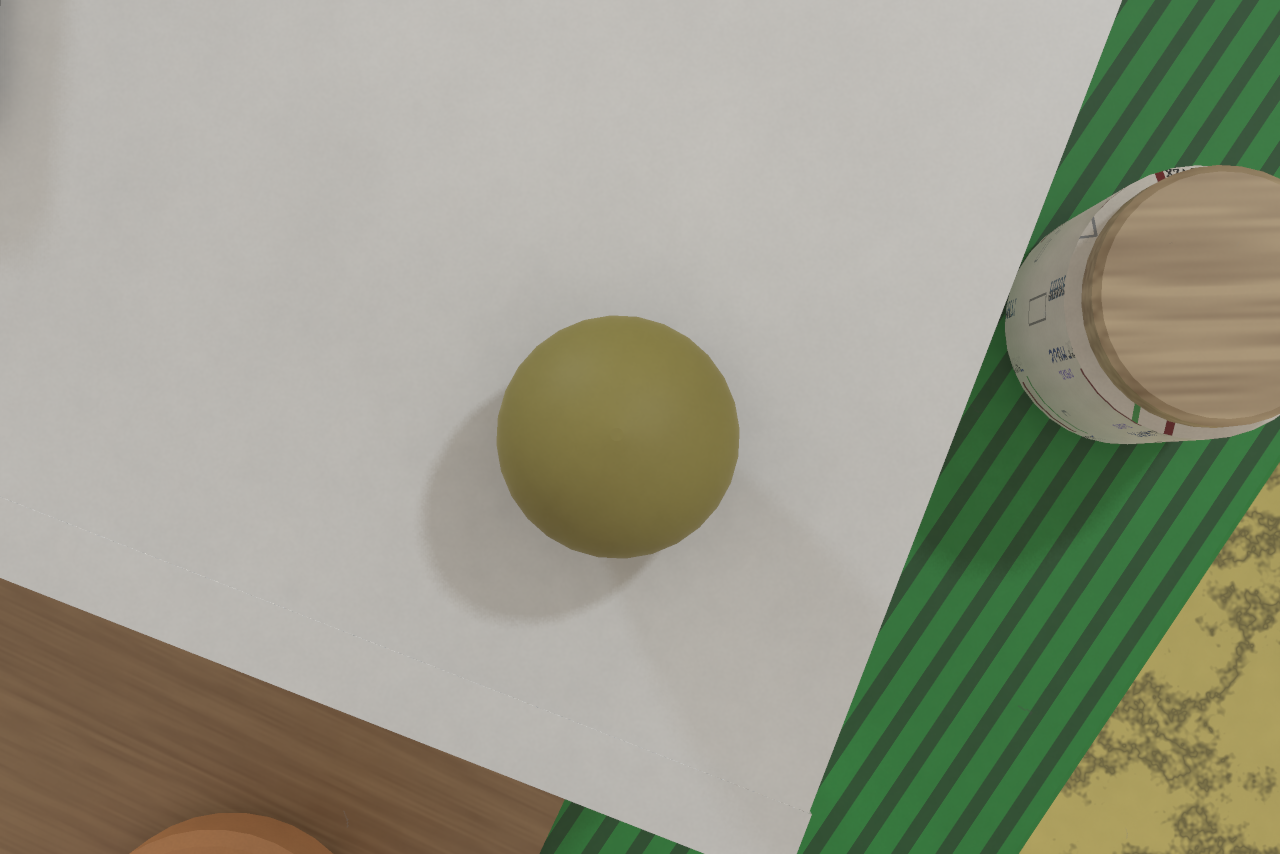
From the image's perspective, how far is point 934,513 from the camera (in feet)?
1.870

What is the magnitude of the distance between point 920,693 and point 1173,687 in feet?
3.241

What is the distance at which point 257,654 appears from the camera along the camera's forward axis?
0.315 meters

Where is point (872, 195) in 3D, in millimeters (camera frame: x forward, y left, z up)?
(318, -41, 41)

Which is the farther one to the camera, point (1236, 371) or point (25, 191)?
point (1236, 371)

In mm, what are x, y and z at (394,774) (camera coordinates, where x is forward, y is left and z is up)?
(568, 77, -109)

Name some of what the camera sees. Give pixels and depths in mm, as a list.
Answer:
- ball (618, 437): 277 mm

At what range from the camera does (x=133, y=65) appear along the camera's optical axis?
318mm

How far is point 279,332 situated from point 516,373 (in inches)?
1.98

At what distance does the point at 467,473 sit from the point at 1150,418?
23.7 centimetres

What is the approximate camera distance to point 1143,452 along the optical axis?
22.47 inches

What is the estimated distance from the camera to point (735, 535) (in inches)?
12.45

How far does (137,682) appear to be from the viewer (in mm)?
568

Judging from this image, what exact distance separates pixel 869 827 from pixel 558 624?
0.281m

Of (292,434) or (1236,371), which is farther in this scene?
(1236,371)

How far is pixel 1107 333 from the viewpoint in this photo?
1.532 ft

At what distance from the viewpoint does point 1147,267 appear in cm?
46.7

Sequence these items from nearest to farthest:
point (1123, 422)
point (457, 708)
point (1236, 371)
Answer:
point (457, 708)
point (1236, 371)
point (1123, 422)
